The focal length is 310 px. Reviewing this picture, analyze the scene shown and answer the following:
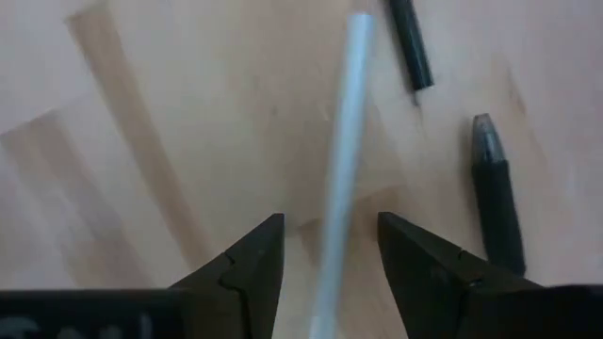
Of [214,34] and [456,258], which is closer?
[456,258]

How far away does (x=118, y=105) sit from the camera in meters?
0.108

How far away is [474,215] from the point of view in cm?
10.8

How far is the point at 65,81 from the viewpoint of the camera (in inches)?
4.26

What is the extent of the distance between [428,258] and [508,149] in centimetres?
6.0

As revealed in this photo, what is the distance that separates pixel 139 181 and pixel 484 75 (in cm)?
12.7

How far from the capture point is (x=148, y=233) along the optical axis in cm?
11.4

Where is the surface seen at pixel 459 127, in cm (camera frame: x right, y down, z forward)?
(5.4, -1.5, 10.5)

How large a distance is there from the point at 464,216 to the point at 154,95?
0.118m

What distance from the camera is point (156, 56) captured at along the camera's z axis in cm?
10.6

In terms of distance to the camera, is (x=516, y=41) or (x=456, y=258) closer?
(x=456, y=258)

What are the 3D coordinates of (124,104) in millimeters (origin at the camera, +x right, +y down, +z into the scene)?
(-64, -24, 108)

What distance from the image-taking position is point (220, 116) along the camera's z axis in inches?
4.23

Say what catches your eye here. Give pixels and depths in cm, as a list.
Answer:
- black pen (497, 203): 10.1 cm
- white pencil (343, 161): 10.8 cm

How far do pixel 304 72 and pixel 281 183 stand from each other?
0.039m

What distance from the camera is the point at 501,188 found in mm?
101

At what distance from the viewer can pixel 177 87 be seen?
0.107 metres

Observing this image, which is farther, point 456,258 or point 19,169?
point 19,169
